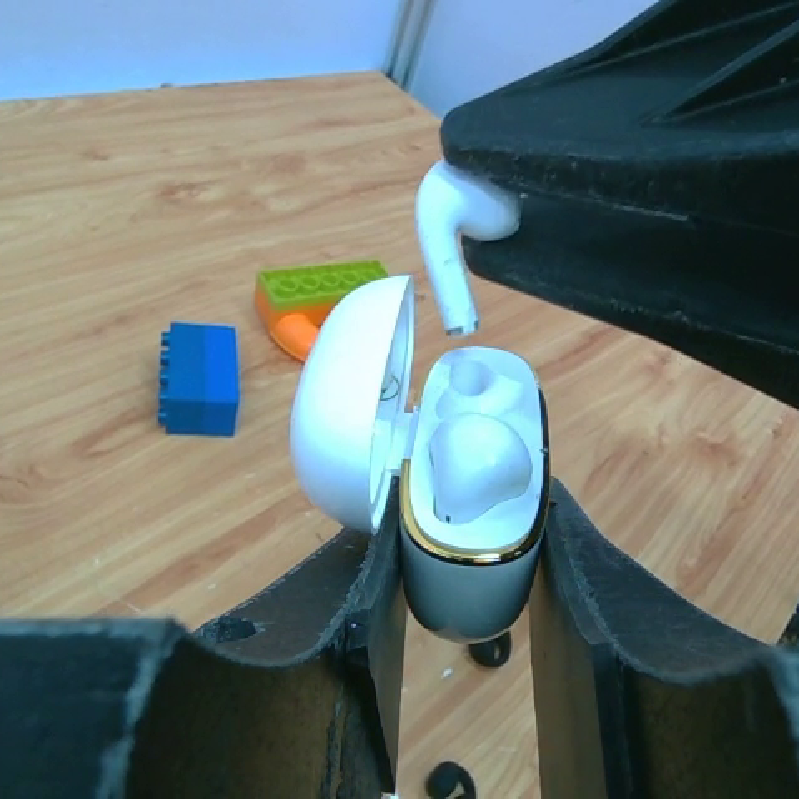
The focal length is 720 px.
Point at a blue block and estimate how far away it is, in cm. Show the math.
Position in the image: (200, 398)
Edges: (161, 377), (239, 380)
Apparent size = √((239 - 161)² + (380 - 377)²) = 78 px
Actual size ≈ 4.2 cm
Depth = focal length · actual size / apparent size = 720 · 4.2 / 78 = 38.8 cm
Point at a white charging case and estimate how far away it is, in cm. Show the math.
Position in the image: (460, 445)
Edges: (322, 326), (535, 560)
Apparent size = √((535 - 322)² + (560 - 326)²) = 316 px
Actual size ≈ 4.8 cm
Depth = focal length · actual size / apparent size = 720 · 4.8 / 316 = 10.9 cm
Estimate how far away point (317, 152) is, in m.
0.692
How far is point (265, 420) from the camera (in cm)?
45.1
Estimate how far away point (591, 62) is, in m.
0.117
